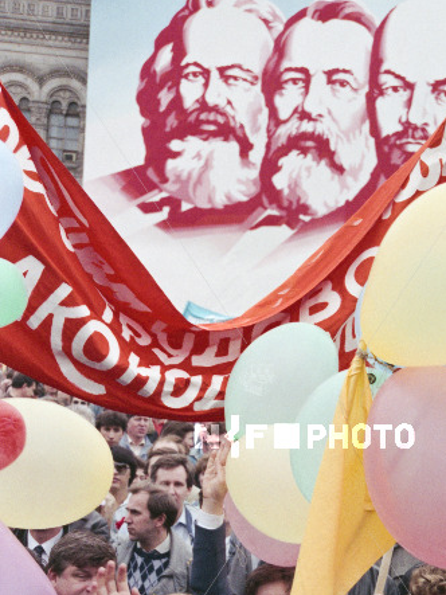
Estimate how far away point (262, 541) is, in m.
3.10
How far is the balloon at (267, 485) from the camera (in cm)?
283.4
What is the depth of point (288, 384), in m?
2.91
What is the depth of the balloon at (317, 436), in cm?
256.6
